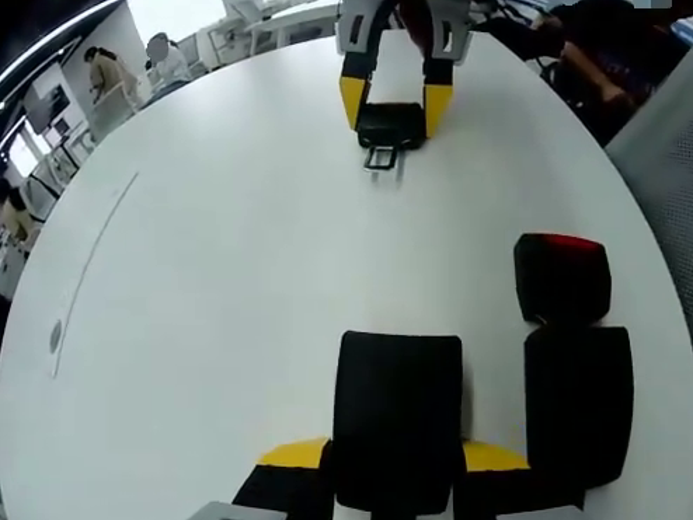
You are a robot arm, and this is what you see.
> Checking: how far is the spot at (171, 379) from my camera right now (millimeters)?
Roughly 162 mm.
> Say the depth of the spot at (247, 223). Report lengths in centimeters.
Roughly 21.7 cm.
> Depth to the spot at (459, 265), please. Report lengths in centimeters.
Roughly 16.5 cm.
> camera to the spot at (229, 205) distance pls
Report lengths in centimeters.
Roughly 23.5 cm.
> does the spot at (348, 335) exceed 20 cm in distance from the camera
Nope.
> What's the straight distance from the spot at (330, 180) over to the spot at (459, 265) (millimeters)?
Roughly 117 mm.
